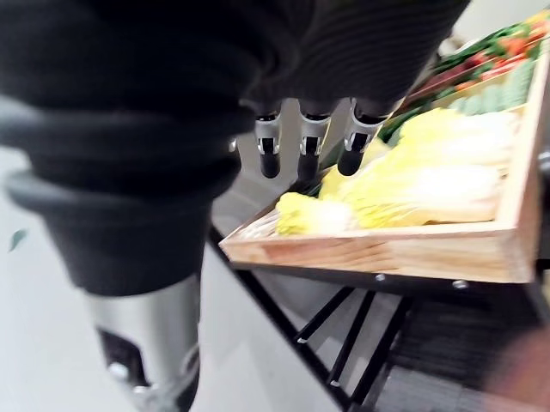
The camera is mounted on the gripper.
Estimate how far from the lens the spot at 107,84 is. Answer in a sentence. The depth is 42 millimetres.
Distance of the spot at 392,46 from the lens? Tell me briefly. Depth: 67 millimetres.
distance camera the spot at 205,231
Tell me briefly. 69 millimetres or so.
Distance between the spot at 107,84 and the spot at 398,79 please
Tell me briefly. About 79 millimetres.
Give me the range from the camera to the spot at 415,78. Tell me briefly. Depth: 81 millimetres.
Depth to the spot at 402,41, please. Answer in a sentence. It's 66 millimetres away.
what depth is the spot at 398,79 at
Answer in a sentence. I'd estimate 80 millimetres.
